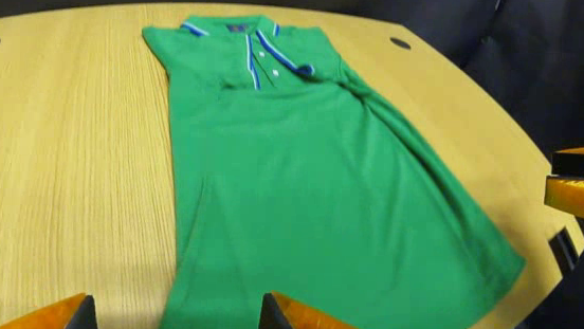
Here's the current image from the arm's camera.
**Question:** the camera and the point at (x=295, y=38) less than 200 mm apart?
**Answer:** nope

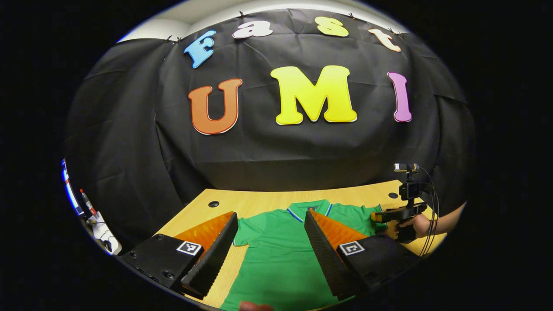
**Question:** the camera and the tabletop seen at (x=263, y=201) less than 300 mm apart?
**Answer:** nope

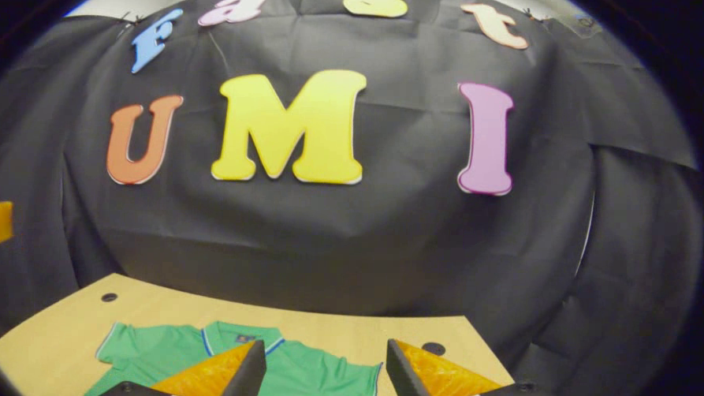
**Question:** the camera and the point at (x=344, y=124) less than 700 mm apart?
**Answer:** yep

